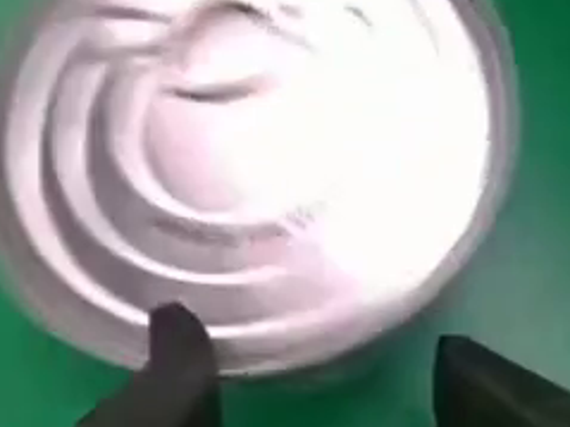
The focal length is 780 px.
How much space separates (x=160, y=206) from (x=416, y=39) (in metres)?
0.047

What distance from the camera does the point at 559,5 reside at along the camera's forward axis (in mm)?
154

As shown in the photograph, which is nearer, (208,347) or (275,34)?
(208,347)

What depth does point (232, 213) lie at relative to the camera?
11.4 centimetres

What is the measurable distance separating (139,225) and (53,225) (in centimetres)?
1.3

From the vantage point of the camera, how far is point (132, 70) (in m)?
0.121

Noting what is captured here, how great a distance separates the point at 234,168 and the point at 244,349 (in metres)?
0.027

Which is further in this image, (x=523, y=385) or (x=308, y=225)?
(x=308, y=225)

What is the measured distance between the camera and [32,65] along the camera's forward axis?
12.3 centimetres

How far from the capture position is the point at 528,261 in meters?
0.135

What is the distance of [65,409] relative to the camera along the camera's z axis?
13.7 cm

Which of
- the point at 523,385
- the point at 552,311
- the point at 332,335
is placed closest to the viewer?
the point at 523,385

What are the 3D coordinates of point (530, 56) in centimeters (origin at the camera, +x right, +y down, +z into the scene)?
(4.7, -3.0, 15.0)

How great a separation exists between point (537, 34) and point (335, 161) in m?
0.062

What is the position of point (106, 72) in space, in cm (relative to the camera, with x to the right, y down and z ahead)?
(-2.8, -2.2, 12.1)

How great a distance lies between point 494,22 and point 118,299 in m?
0.092

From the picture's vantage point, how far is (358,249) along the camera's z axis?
4.38 inches

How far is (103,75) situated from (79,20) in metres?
0.011

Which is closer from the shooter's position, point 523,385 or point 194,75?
point 523,385

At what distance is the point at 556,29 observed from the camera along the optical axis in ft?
0.498

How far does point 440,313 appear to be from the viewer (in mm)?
134

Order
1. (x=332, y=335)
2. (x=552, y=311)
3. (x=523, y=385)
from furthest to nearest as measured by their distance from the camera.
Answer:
(x=552, y=311) > (x=332, y=335) > (x=523, y=385)

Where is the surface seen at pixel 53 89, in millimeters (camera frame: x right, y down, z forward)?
(-37, -20, 121)
